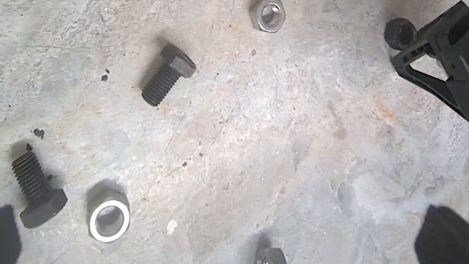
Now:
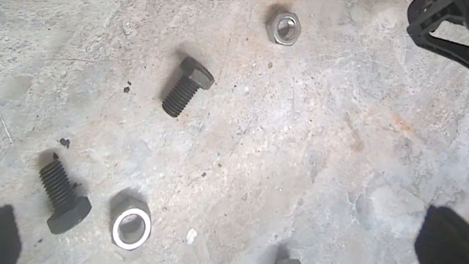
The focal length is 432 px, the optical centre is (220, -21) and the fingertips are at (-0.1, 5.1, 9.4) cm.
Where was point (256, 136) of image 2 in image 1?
[239, 125]
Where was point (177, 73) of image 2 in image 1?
[157, 61]
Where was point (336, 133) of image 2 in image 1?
[320, 121]
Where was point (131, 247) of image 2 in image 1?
[109, 239]
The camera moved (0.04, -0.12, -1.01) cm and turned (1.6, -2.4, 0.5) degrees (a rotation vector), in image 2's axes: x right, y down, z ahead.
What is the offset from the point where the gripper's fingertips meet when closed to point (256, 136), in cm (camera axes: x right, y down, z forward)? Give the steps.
Same point in image 1: (239, 125)
Lens distortion: small
With the camera's turn undone = (239, 125) rotated by (-1.6, 2.4, -0.5) degrees = (259, 139)
Disparity in x = 259 − 256 = 3 px, too small to triangulate
Depth by eye ≈ 30.3 cm
Right of the camera ≈ 2.6 cm
Down from the camera ≈ 10.2 cm
From the fingertips = (right, down, depth) − fingertips = (2.6, 10.2, 30.3) − (-0.1, 5.1, 9.4) = (2.7, 5.1, 20.9) cm
Between the fingers? no
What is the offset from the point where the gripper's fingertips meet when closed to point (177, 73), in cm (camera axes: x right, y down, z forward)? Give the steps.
Same point in image 1: (157, 61)
Lens distortion: small
With the camera's turn undone = (157, 61) rotated by (-1.6, 2.4, -0.5) degrees = (176, 74)
Disparity in x = 176 − 177 = -1 px, too small to triangulate
Depth by eye ≈ 28.5 cm
Right of the camera ≈ -2.8 cm
Down from the camera ≈ 5.7 cm
From the fingertips = (right, down, depth) − fingertips = (-2.8, 5.7, 28.5) − (-0.1, 5.1, 9.4) = (-2.7, 0.6, 19.1) cm
Between the fingers? no
